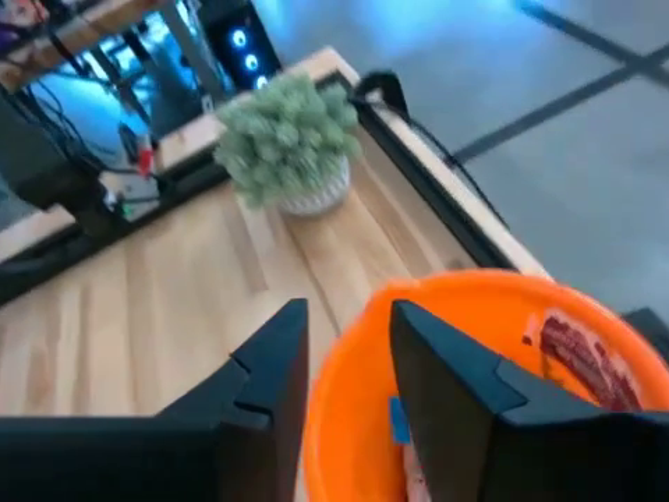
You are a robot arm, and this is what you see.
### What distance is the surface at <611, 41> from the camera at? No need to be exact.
Looks like 1.76 m.

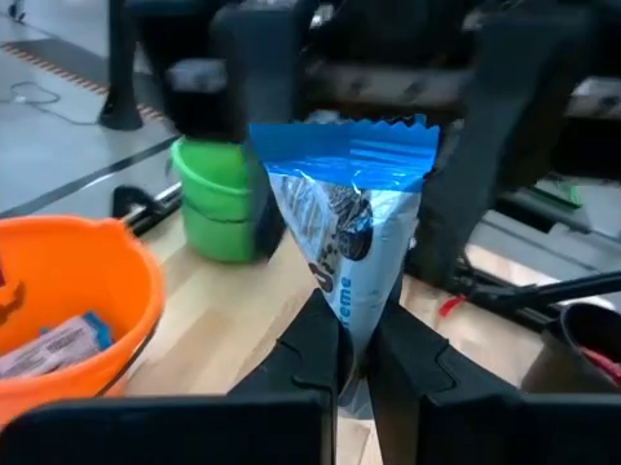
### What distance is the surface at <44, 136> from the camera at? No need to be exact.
Looks like 2.27 m.

